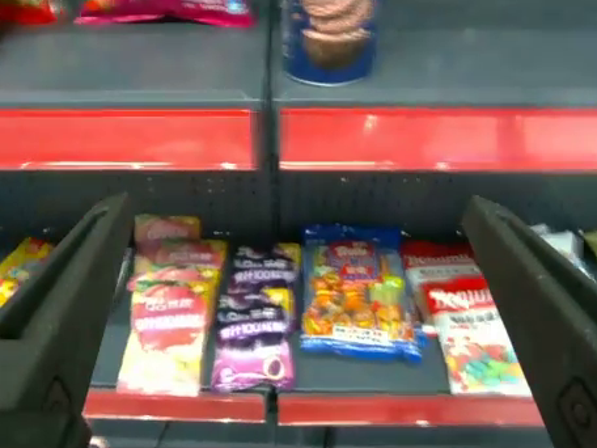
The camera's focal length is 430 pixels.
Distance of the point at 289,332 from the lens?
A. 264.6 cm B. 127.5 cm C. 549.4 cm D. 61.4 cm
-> D
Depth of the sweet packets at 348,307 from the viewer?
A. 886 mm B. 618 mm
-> B
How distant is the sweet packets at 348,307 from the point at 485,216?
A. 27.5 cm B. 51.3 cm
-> B
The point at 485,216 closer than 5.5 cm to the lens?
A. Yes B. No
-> B
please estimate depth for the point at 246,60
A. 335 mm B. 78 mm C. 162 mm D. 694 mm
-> A
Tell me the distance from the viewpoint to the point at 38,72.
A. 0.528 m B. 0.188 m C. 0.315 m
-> C
